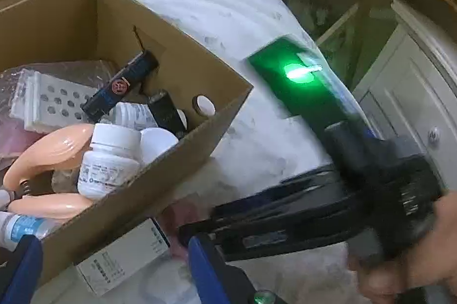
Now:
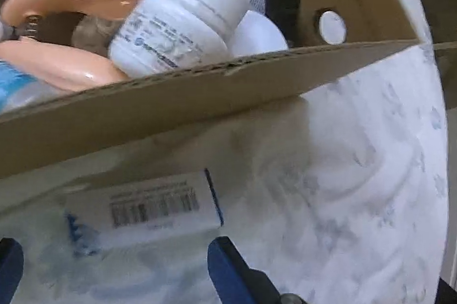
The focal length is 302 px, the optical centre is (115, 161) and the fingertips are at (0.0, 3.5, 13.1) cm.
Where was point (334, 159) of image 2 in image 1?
[253, 183]
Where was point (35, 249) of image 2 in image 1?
out of view
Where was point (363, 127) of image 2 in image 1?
[267, 151]
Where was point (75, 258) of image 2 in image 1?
out of view
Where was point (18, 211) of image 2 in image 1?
[60, 299]
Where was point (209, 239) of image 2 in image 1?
[180, 270]
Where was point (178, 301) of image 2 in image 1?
out of view
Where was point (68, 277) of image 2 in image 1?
out of view
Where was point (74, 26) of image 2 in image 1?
[50, 179]
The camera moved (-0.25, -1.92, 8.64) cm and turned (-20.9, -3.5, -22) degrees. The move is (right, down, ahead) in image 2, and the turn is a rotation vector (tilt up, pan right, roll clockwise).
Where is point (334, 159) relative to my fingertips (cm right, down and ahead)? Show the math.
Match in image 1: (253, 183)
Lens distortion: too large to triangulate
Depth by eye ≈ 15.9 cm
Right of the camera ≈ 14.3 cm
Down from the camera ≈ -0.1 cm
From the fingertips = (right, down, depth) - fingertips = (14.3, -0.1, 15.9) - (0.0, 3.5, 13.1) = (14.3, -3.6, 2.8) cm
Between the fingers? no
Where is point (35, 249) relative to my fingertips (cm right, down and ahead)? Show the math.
Match in image 1: out of view, so can't triangulate
Depth by eye ≈ 13.6 cm
Right of the camera ≈ -3.8 cm
Down from the camera ≈ 4.2 cm
From the fingertips = (right, down, depth) - fingertips = (-3.8, 4.2, 13.6) - (0.0, 3.5, 13.1) = (-3.8, 0.7, 0.5) cm
Between the fingers? maybe
